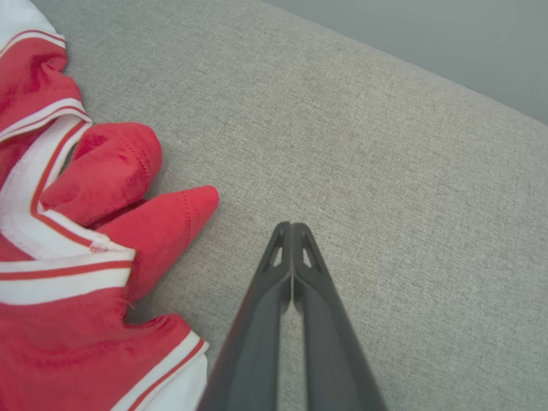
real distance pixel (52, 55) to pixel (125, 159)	5 inches.
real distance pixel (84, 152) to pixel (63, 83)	3 inches.
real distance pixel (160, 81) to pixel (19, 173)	4 inches.
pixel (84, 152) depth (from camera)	6 inches.
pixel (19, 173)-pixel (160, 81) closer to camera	Pixel (19, 173).
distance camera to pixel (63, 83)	7 inches.
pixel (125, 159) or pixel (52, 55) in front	Pixel (125, 159).
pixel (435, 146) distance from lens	8 inches.
